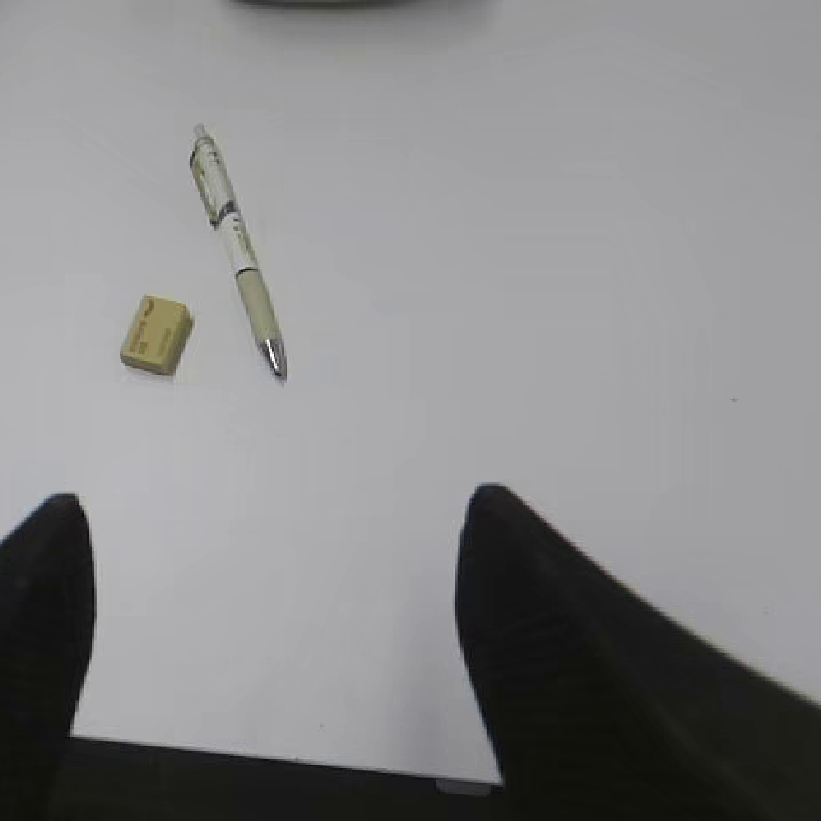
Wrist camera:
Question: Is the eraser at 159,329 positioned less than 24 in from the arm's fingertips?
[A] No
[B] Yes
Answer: [B] Yes

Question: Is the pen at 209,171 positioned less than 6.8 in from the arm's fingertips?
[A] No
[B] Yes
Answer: [A] No

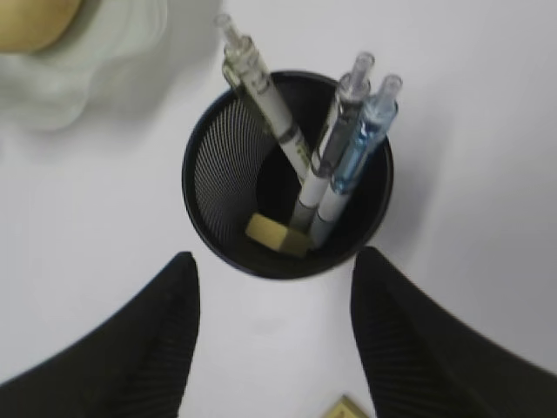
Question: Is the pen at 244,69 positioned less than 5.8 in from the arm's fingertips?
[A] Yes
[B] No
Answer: [A] Yes

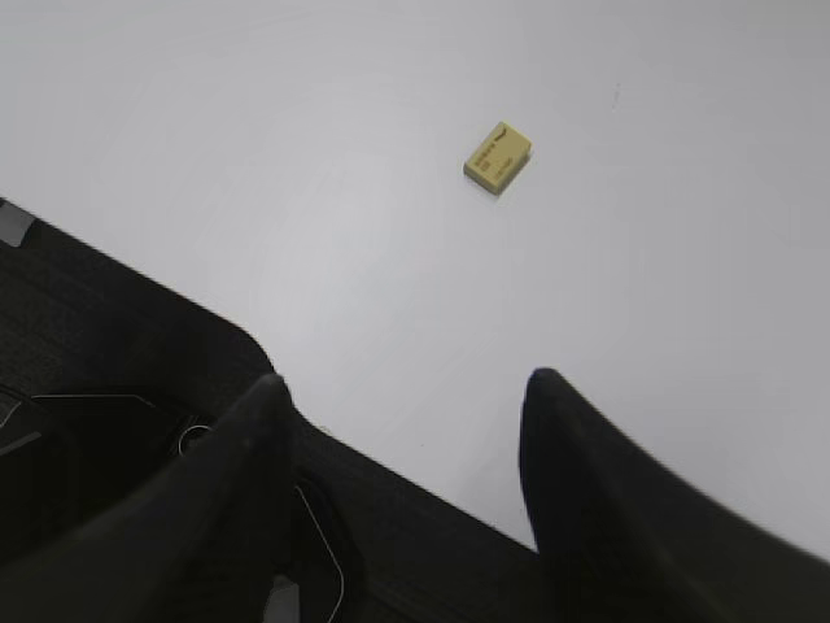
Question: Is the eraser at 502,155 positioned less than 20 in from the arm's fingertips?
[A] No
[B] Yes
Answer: [B] Yes

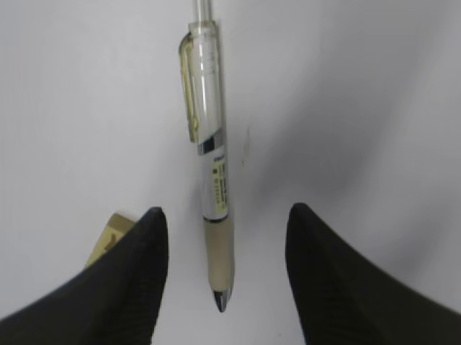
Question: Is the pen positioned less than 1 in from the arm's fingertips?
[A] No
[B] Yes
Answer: [A] No

